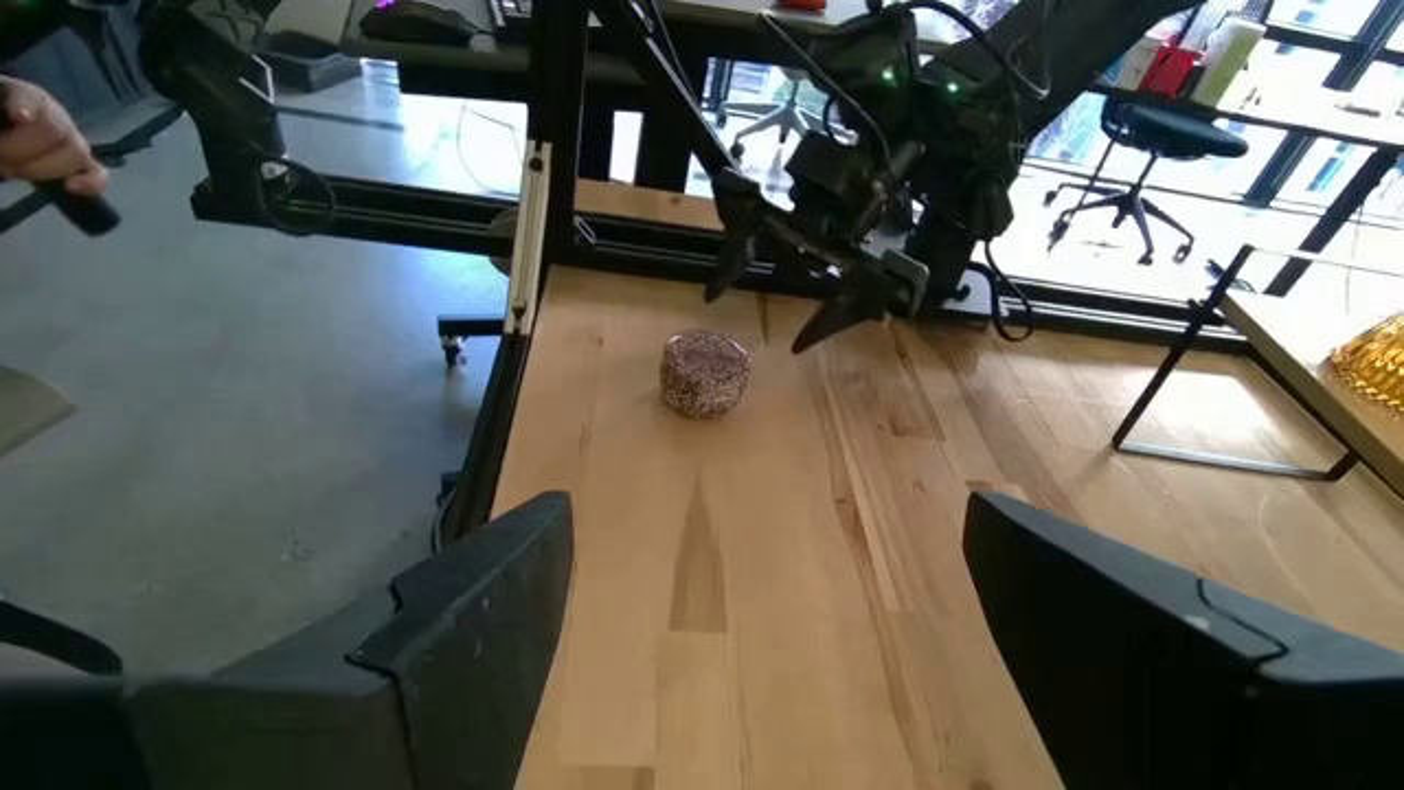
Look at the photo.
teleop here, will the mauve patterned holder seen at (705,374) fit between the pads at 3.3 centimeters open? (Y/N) N
